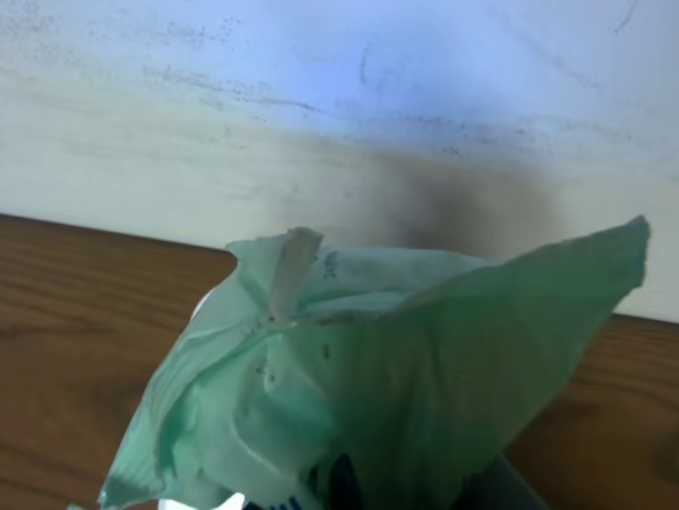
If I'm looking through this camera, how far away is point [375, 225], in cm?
25.8 cm

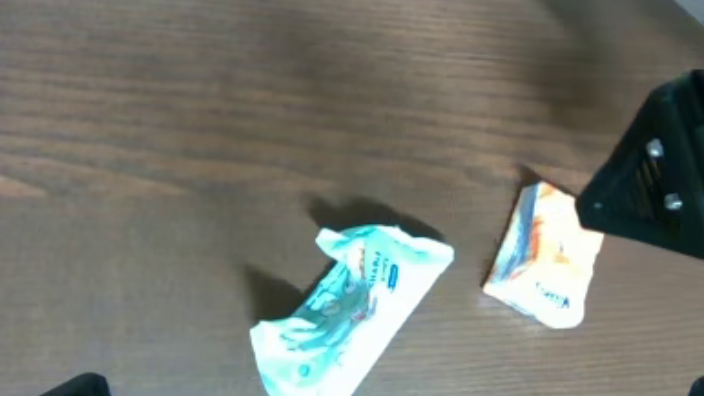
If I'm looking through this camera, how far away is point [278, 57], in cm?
37.6 cm

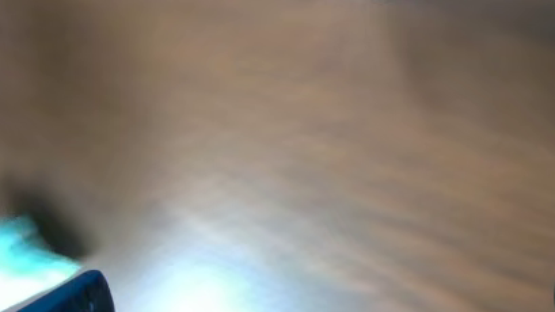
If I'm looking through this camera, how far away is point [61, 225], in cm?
31.4 cm

